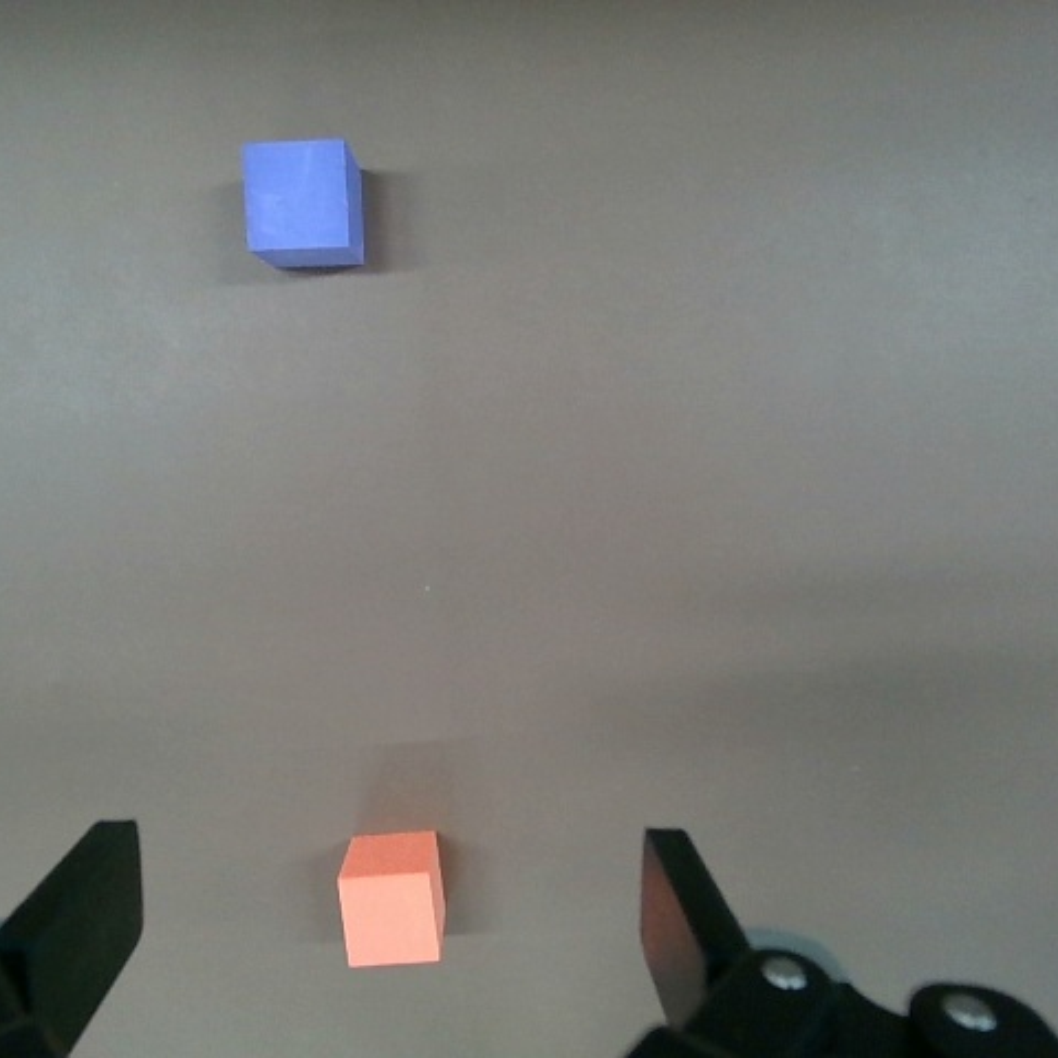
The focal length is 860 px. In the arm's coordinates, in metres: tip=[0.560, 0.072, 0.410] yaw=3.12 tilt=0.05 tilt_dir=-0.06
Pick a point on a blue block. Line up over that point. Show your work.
Blue block: at (300, 181)
Going straight down, the gripper lands at: (463, 550)
Gap right in the picture ≈ -0.089 m
Gap up in the picture ≈ 0.224 m
Picture right, in the arm's axes = (cos(yaw), sin(yaw)) = (cos(3.12), sin(3.12)) = (-1.000, 0.022)
Picture up, in the arm's axes = (-sin(yaw), cos(yaw)) = (-0.022, -1.000)
Move = gap right * picture right + gap up * picture up = -0.089 * (-1.000, 0.022) + 0.224 * (-0.022, -1.000) = (0.084, -0.226) m
New position = tip + move = (0.560, 0.072) + (0.084, -0.226) = (0.644, -0.154) m
Length of the move = sqrt(0.084^2 + (-0.226)^2) = 0.241 m
Lined up already (within 0.02 m)? 0.241 >= 0.02, so no
